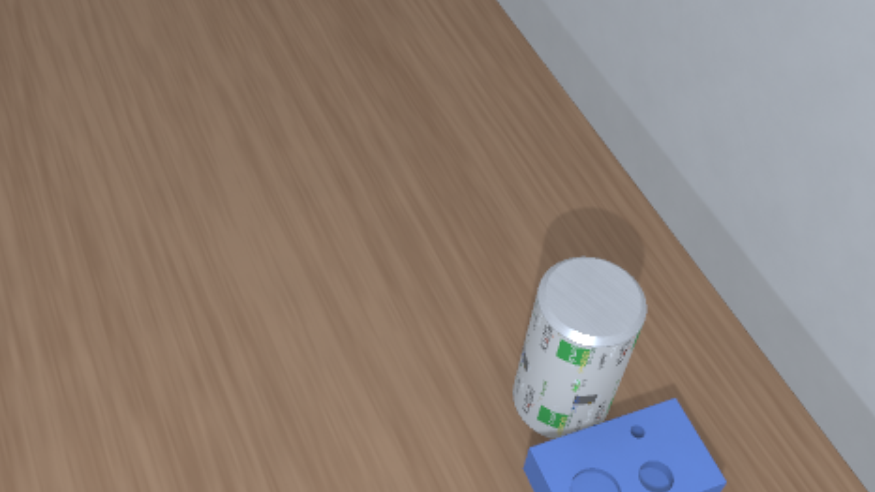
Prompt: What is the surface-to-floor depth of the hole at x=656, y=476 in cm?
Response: 1.0

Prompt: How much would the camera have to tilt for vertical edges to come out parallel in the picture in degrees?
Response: 51

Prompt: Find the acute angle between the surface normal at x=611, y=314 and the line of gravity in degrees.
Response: 0

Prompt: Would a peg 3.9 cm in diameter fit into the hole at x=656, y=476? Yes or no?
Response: no

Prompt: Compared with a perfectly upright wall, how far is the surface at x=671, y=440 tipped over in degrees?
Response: 90

